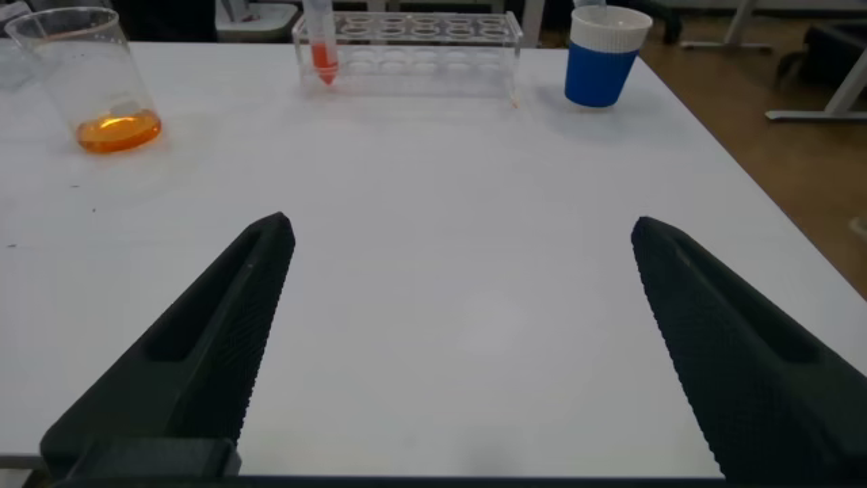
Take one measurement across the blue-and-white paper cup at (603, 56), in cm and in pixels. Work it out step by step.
Real size ≈ 6.2 cm
Opposite edges: (569, 53), (633, 59)
Apparent size = sqrt((633 - 569)^2 + (59 - 53)^2) = 64 px
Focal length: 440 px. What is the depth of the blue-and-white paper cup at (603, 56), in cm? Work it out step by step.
Distance = focal length * real size / apparent size = 440 * 6.2 / 64 = 42.6 cm
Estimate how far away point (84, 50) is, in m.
0.350
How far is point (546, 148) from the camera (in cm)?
42.8
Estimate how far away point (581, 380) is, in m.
0.251
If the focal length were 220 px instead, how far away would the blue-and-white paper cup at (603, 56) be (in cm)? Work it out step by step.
Distance = focal length * real size / apparent size = 220 * 6.2 / 64 = 21.3 cm
